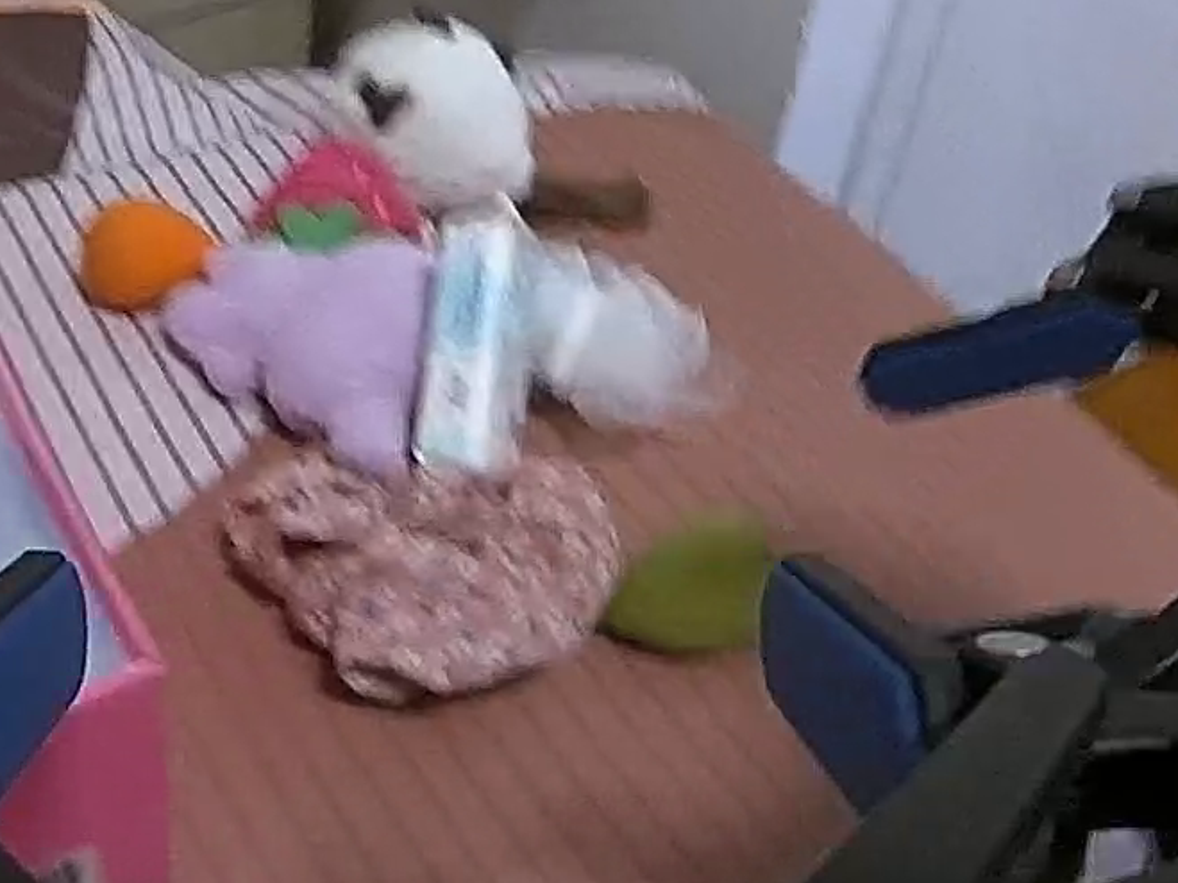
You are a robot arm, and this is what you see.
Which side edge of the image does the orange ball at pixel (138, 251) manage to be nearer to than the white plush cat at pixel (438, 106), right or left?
left
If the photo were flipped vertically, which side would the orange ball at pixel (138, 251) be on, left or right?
left
